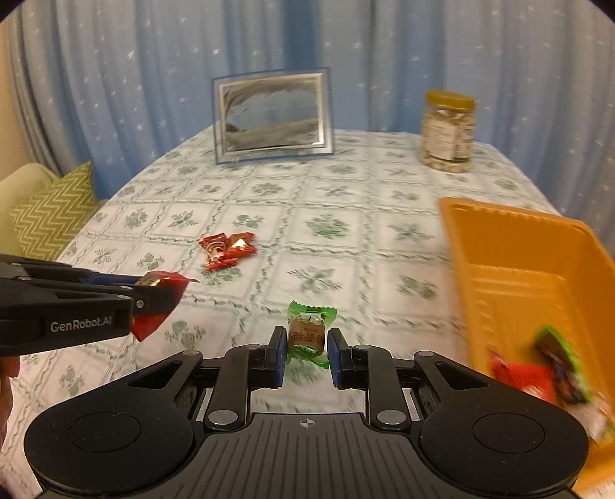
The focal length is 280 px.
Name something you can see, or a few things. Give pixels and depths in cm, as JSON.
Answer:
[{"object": "green-wrapped candy", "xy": [309, 332], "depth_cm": 14.2}, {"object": "orange tray", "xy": [511, 245], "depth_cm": 25.0}]

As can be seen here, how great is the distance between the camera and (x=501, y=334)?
8.15 inches

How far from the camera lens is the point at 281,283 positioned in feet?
0.905

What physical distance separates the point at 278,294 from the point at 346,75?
58.3 centimetres

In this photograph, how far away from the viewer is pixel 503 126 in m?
0.615

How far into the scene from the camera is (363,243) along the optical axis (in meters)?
0.312

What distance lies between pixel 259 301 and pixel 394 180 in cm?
28.8

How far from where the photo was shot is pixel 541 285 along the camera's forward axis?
239mm

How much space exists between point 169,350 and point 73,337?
150mm

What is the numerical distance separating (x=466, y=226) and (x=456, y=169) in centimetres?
24.6

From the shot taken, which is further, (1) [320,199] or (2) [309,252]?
(1) [320,199]

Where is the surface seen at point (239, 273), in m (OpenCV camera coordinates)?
(-0.068, 0.007, 0.290)

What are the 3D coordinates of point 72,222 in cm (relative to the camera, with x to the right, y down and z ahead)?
(-75.7, -14.2, 69.9)

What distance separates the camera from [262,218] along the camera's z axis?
0.360 metres

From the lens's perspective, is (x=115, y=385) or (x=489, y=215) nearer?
(x=115, y=385)

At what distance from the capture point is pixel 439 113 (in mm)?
399

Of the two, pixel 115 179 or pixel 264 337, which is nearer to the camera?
pixel 264 337

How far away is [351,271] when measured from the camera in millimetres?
280
